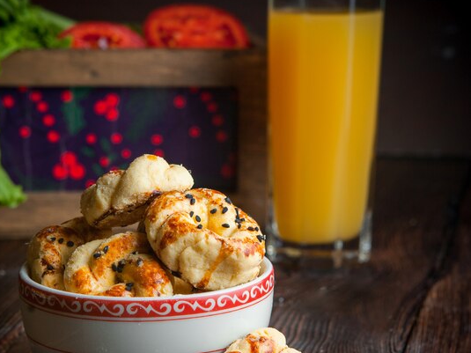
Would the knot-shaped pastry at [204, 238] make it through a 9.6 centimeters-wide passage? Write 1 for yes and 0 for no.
1
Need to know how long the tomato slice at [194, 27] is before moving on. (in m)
The estimate for the length of the tomato slice at [194, 27] is 0.07 meters.
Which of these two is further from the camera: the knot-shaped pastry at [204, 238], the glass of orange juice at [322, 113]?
Between the glass of orange juice at [322, 113] and the knot-shaped pastry at [204, 238], the one that lies farther from the camera is the glass of orange juice.
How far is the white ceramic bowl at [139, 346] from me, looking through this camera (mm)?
The range from the camera to the white ceramic bowl at [139, 346] is 534 millimeters.
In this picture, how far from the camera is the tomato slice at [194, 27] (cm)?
In this image, the depth of the tomato slice at [194, 27] is roughly 95 centimeters.
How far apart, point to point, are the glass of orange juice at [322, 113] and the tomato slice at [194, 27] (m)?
The distance from the glass of orange juice at [322, 113] to the tomato slice at [194, 27] is 0.17 meters.
